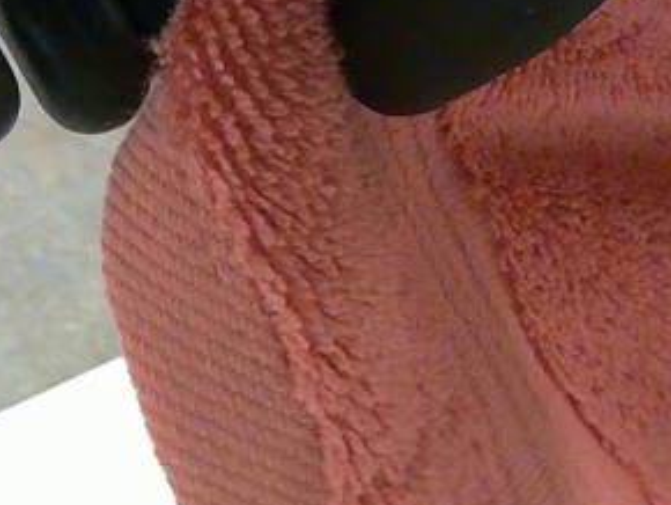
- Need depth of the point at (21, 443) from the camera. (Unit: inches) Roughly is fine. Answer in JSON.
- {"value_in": 23}
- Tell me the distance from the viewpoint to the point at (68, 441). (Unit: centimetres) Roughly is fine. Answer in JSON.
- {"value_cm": 56}
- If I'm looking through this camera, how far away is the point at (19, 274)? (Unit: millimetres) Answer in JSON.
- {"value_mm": 623}
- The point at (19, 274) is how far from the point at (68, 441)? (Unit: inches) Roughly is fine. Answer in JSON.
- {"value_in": 5}
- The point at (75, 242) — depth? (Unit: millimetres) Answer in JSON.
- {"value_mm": 630}
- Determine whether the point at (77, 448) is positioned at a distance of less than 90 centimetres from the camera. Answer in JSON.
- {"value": true}
